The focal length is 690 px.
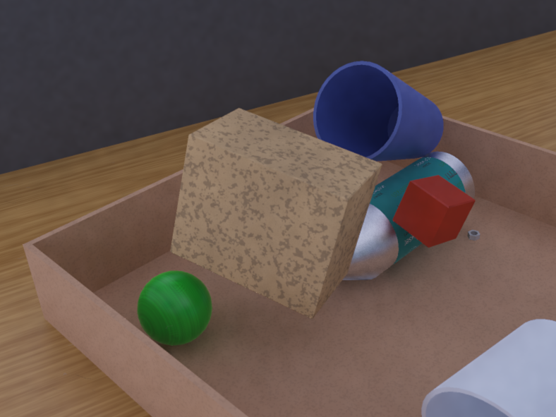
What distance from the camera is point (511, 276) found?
1.926ft

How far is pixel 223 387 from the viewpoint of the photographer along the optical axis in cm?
49.5

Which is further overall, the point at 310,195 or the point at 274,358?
the point at 274,358

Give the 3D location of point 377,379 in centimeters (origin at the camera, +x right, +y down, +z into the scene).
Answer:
(7.2, 12.3, 49.5)

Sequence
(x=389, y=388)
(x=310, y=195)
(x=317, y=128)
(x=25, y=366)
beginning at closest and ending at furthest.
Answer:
(x=310, y=195) → (x=389, y=388) → (x=25, y=366) → (x=317, y=128)

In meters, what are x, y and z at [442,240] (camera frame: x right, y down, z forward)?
(0.130, 0.026, 0.547)

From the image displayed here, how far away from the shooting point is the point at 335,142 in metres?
0.61

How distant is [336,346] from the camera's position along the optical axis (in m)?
0.53

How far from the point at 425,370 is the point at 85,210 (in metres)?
0.39

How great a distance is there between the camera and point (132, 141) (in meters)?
0.84

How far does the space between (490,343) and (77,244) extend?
1.098ft

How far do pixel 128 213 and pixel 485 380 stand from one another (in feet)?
1.09

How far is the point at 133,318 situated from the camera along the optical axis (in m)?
0.56

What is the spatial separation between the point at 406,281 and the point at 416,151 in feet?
0.40

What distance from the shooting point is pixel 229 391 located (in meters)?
0.49

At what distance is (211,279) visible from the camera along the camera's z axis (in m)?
0.60

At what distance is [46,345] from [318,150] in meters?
0.27

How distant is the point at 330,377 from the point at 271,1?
517 millimetres

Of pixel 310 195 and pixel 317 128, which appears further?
pixel 317 128

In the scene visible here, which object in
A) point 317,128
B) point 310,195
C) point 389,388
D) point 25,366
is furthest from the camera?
point 317,128

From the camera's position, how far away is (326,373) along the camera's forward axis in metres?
0.50

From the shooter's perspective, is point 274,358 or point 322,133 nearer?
point 274,358

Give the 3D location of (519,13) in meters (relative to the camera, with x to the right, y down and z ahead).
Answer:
(0.373, -0.302, 1.064)
